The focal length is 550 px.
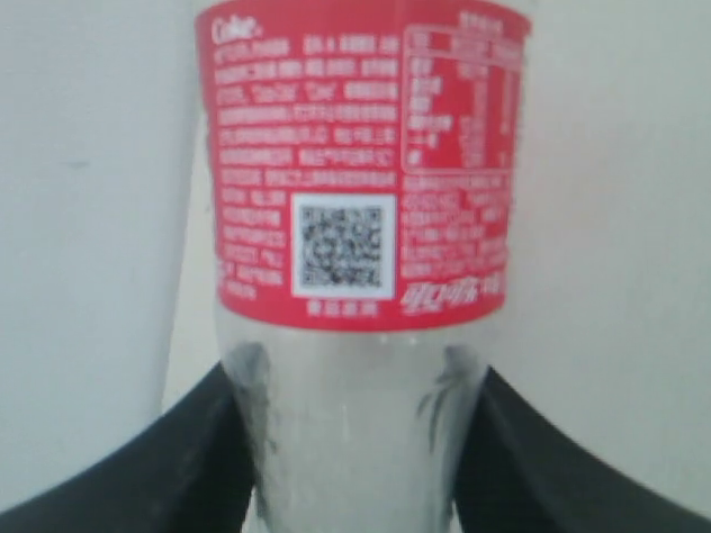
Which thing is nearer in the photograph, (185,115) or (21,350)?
(21,350)

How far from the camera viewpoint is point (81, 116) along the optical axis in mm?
188

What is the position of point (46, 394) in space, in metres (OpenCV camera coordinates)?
(-0.115, 0.047, 0.209)

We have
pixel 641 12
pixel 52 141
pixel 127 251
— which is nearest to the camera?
pixel 641 12

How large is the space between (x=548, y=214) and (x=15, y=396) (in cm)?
18.9

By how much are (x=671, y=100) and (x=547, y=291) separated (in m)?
0.050

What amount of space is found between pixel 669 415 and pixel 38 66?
199mm

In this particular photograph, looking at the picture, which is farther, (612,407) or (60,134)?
(60,134)

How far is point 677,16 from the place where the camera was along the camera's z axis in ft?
0.378

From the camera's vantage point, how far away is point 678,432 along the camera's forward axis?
124mm

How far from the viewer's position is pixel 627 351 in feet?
0.423

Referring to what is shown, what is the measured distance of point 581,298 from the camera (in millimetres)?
134

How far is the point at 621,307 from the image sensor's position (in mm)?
129

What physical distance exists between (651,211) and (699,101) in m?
0.024

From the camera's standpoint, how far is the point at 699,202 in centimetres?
11.7

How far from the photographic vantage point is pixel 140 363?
0.241 meters

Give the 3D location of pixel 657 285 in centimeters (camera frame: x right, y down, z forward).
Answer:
(6.7, 0.4, 12.4)

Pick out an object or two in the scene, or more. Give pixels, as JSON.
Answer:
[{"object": "red label", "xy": [356, 164]}]
